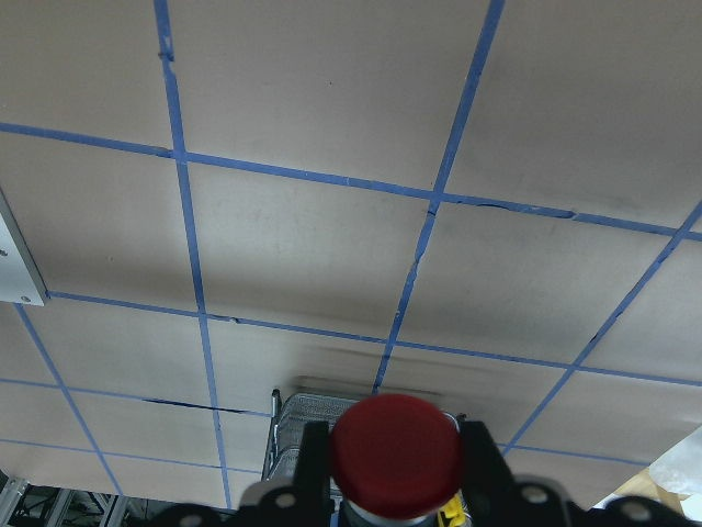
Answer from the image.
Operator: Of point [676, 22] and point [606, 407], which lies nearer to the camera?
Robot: Point [676, 22].
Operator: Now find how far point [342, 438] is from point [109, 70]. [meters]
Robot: 0.389 m.
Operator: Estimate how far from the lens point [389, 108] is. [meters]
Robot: 0.416 m.
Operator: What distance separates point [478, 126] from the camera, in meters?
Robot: 0.422 m.
